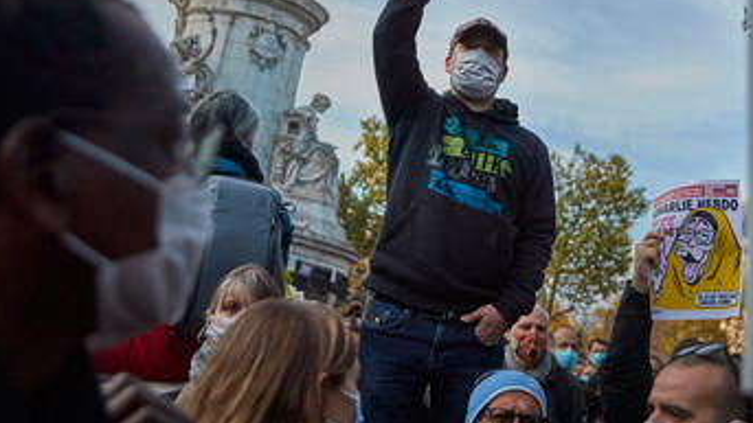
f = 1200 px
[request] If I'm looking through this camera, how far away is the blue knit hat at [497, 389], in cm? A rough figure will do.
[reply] 341
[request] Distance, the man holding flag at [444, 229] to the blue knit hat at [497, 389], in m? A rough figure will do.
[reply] 0.50
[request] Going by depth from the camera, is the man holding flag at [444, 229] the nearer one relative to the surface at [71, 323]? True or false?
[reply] false
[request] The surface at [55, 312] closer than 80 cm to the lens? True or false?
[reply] false
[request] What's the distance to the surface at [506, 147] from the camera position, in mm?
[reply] 3543
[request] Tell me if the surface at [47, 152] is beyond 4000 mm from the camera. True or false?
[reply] false
